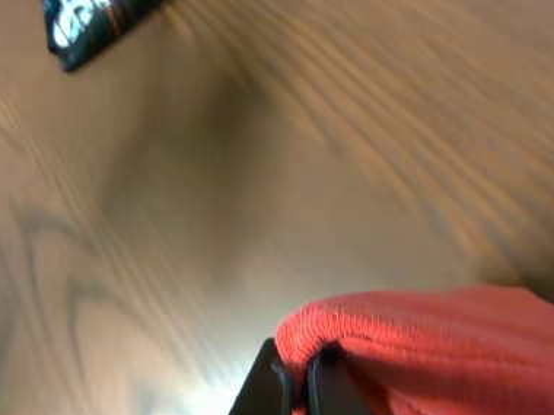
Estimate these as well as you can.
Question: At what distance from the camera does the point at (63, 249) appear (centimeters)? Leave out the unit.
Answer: 40.7

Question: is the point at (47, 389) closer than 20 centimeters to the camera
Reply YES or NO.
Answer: NO

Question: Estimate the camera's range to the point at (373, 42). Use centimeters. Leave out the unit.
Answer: 34.2

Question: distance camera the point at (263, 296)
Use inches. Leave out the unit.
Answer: 12.7

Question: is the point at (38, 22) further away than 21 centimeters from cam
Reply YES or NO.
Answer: YES

